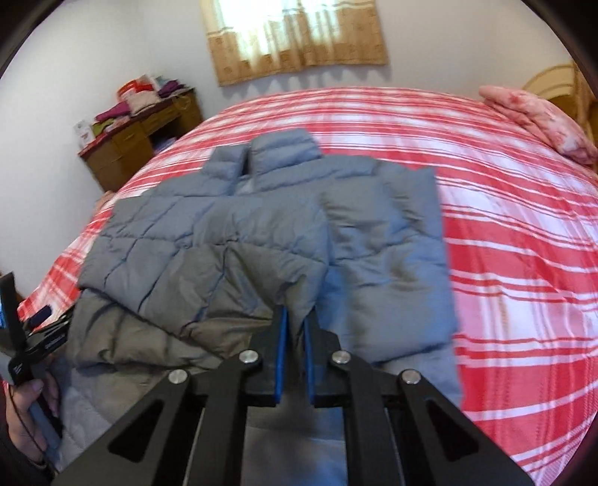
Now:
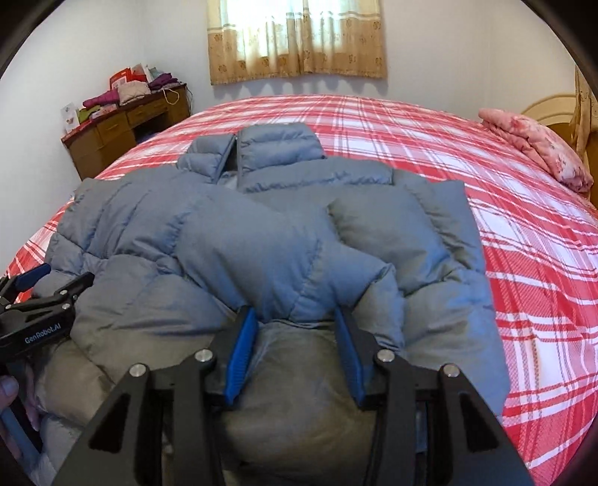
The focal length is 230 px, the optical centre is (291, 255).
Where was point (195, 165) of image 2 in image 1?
[218, 172]
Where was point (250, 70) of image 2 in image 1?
[255, 69]
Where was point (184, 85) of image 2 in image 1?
[192, 89]
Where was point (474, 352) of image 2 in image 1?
[421, 292]
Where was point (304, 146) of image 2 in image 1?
[304, 149]
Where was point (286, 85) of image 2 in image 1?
[292, 80]
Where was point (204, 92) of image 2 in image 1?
[213, 94]
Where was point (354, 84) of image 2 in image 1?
[358, 72]
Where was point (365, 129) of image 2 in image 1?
[363, 123]
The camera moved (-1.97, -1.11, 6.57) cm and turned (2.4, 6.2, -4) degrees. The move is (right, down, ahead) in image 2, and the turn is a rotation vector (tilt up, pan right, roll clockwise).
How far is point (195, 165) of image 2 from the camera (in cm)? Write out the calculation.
Match in image 1: (218, 172)
Lens distortion: too large to triangulate
Estimated depth ≈ 26.1 cm
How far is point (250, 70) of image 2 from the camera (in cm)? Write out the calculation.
Match in image 1: (255, 69)
Lens distortion: too large to triangulate
Estimated depth ≈ 148.2 cm
